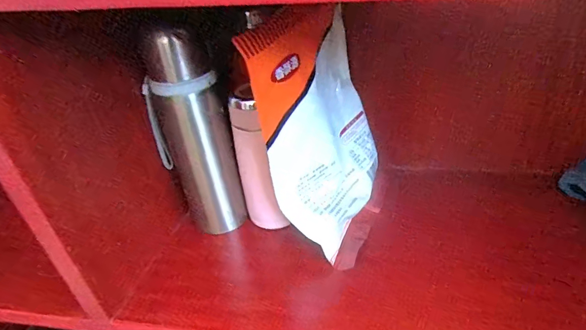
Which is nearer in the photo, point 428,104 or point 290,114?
point 290,114

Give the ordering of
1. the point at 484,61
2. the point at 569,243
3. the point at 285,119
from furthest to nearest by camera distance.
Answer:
the point at 484,61 → the point at 569,243 → the point at 285,119

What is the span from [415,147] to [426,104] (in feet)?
0.189

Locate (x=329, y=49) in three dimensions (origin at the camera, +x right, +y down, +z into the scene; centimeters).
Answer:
(4.1, -13.0, 43.3)

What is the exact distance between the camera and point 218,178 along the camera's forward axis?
0.456 m

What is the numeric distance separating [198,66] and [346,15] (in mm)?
182

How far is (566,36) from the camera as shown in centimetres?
40.4

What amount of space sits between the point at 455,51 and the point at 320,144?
21.1cm

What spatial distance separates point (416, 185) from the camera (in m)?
0.484

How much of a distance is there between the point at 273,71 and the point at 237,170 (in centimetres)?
16.6

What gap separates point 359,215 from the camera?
1.528 feet

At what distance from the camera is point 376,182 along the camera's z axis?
19.32 inches

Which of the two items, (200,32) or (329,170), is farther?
(329,170)

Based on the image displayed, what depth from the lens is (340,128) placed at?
17.83 inches

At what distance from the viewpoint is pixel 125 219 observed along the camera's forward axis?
0.449m

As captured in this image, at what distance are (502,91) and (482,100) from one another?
2.4cm

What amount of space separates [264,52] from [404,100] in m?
0.247

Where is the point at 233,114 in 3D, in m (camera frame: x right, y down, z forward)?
(-0.061, -0.052, 0.407)

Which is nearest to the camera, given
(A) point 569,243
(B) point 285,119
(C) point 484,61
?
(B) point 285,119

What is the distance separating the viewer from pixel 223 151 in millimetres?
440

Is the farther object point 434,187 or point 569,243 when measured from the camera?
point 434,187

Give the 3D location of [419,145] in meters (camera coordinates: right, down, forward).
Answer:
(0.165, -0.025, 0.495)

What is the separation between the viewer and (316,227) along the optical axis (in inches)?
16.32
